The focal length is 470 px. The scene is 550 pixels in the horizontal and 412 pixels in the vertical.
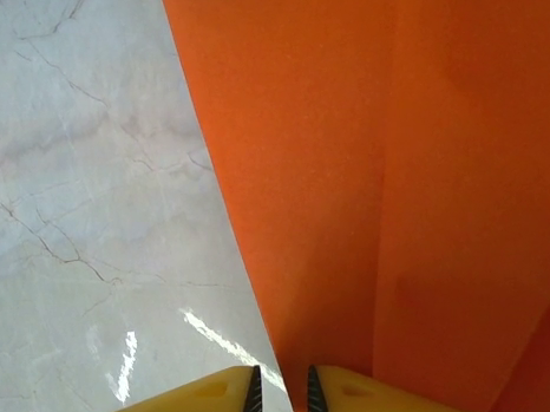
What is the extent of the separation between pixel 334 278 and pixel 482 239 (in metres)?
0.027

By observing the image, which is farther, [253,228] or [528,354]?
[253,228]

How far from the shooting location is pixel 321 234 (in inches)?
3.36

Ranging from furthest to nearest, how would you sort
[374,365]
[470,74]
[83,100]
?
[83,100], [374,365], [470,74]

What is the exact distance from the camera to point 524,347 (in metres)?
0.069

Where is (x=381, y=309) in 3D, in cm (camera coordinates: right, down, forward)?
(1.9, 1.8, 8.2)

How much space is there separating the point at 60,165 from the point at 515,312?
4.70 inches

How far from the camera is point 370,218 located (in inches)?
3.11

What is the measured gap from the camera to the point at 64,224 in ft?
0.456

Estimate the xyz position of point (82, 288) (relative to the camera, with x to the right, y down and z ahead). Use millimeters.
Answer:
(-59, 25, 141)

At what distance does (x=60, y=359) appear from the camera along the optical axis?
0.162 metres

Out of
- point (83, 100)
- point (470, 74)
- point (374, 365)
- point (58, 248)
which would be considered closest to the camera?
point (470, 74)

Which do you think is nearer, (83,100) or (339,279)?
(339,279)

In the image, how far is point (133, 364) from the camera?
0.438 ft

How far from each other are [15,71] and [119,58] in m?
0.050

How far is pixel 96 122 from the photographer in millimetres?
118

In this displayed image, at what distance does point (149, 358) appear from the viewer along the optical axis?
0.128 metres

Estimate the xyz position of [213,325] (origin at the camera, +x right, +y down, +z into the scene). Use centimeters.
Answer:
(-1.5, 2.8, 10.9)

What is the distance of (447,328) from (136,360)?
92mm

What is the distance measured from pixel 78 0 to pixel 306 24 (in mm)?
65

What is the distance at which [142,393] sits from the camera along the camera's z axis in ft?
0.441

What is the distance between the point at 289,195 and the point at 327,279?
1.7 centimetres
